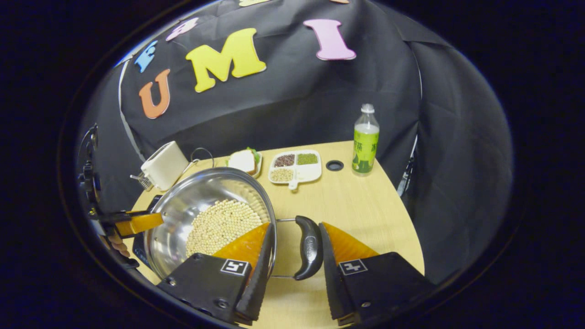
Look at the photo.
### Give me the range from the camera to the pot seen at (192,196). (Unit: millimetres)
238 millimetres.

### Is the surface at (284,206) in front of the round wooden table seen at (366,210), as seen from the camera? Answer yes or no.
No.

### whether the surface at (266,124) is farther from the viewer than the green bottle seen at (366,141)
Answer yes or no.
Yes.

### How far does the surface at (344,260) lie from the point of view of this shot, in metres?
0.073 metres.

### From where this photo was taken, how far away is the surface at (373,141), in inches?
11.9 inches.

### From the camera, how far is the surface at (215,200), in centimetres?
24.9 centimetres.

